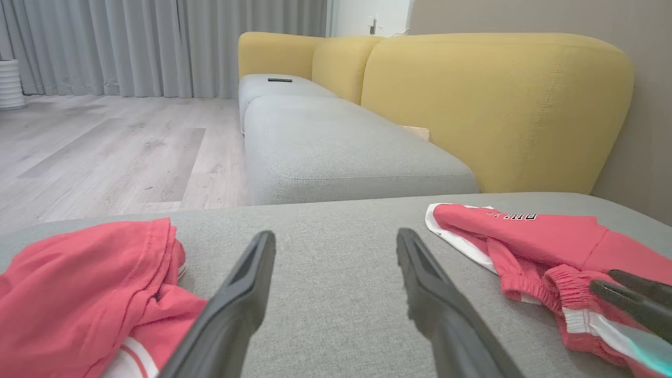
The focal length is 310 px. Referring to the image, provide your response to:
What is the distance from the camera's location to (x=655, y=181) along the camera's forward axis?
29.05 inches

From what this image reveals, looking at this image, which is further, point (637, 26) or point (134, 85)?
point (134, 85)

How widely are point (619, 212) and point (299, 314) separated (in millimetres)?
643

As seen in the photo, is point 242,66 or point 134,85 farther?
point 134,85

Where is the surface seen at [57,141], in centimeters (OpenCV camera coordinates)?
(-163.7, -28.2, 180.1)

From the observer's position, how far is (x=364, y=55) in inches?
67.22

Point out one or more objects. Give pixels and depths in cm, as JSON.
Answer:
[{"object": "yellow backrest", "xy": [493, 108], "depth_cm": 83.2}]

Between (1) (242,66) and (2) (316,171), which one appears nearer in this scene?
(2) (316,171)

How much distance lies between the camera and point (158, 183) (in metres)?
1.366

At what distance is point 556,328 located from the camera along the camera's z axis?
26.7cm

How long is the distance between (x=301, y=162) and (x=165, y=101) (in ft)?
10.058

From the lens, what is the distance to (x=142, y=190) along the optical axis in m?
1.295

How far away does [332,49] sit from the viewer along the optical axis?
7.224 feet

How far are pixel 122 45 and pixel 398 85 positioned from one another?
3144 millimetres

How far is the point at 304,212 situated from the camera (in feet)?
1.476

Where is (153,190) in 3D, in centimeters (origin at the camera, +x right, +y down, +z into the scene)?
(-76.4, 0.8, 130.3)

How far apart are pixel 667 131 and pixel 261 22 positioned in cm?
352.0

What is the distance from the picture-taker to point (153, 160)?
1628 mm
